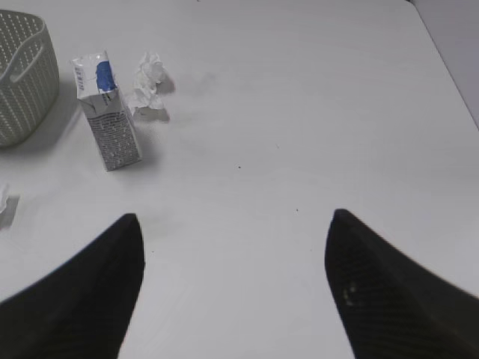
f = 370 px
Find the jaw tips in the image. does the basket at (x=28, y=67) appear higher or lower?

higher

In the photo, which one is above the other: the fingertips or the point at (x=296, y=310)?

the fingertips

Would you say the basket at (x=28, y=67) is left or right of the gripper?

left

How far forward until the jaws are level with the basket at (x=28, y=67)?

289 mm

